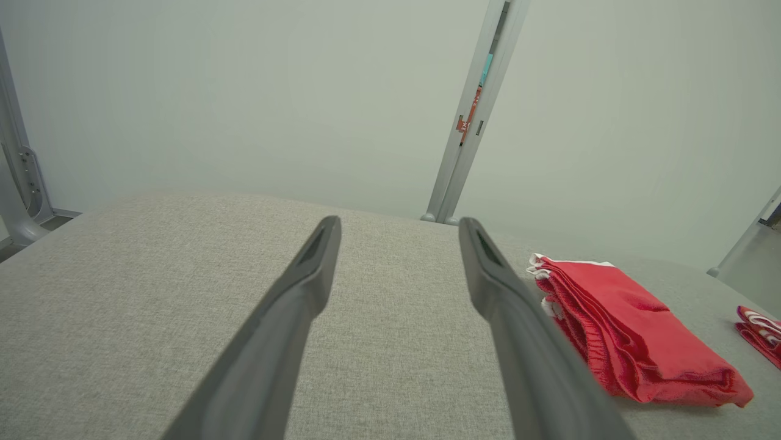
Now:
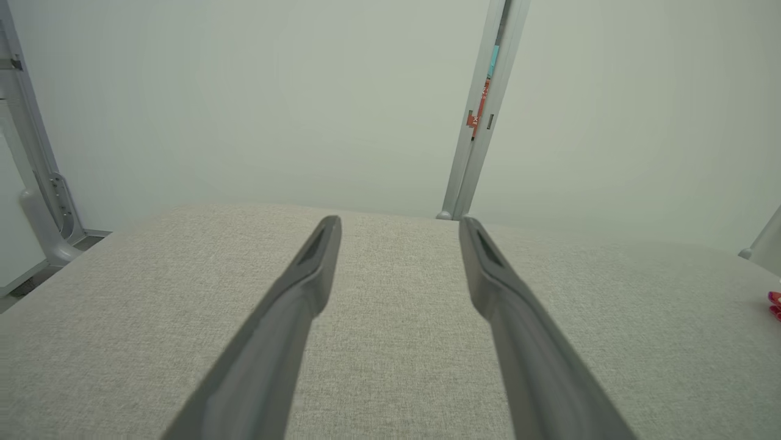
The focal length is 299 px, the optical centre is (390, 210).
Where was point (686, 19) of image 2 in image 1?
[672, 43]
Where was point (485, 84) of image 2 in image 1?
[477, 90]
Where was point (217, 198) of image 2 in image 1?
[197, 185]
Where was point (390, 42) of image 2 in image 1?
[386, 40]
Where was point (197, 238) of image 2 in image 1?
[174, 224]
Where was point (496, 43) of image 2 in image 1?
[490, 51]
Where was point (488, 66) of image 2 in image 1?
[481, 73]
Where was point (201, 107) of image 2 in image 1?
[187, 90]
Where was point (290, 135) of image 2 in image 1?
[277, 126]
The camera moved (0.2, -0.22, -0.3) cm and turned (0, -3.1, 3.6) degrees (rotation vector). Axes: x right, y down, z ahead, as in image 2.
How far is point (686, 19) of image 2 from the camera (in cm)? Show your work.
Match in image 1: (672, 43)
Lens distortion: too large to triangulate
Estimated depth ≈ 60.3 cm
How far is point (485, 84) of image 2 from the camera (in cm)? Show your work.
Match in image 1: (477, 90)
Lens distortion: small
Without the rotation = (477, 90) rotated by (0, 3.1, -3.6) degrees = (487, 82)
Shift in x = 487 − 485 = 2 px, too small to triangulate
Estimated depth ≈ 66.0 cm
